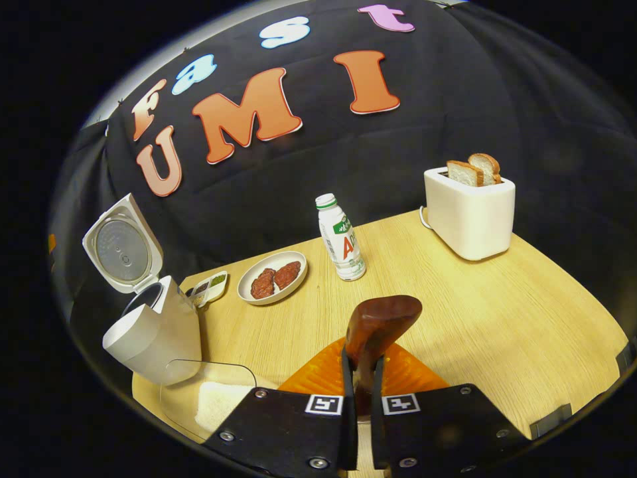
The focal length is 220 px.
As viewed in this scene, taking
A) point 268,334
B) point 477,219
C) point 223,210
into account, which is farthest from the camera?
point 223,210

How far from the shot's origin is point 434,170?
38.7cm

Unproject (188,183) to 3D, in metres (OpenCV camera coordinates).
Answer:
(-0.524, -0.241, 0.685)

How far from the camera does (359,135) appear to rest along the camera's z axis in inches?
22.09

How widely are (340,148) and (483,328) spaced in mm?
623

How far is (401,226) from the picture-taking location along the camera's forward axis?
54.6cm

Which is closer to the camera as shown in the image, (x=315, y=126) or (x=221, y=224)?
(x=315, y=126)

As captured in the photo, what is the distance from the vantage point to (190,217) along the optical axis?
2.507 feet

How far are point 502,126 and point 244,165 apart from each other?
0.93 meters

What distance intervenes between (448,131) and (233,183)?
0.75 m

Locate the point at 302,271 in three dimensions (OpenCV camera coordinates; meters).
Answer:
(-0.037, 0.083, 0.480)

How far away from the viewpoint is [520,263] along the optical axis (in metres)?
0.25

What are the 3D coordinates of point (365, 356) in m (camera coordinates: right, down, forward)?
(0.021, 0.068, 0.089)

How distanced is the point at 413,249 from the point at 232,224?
2.103 ft

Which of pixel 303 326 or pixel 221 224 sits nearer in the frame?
pixel 303 326

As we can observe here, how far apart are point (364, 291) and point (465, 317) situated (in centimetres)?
19.1

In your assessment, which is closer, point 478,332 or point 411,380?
point 411,380

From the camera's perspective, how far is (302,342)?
311mm

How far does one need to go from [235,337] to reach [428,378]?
413 millimetres

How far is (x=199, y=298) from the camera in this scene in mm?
574

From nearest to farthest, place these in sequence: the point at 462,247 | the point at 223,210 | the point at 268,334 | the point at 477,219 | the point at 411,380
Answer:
the point at 411,380, the point at 477,219, the point at 462,247, the point at 268,334, the point at 223,210

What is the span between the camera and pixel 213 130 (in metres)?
0.57

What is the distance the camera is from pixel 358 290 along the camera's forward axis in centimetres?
38.6
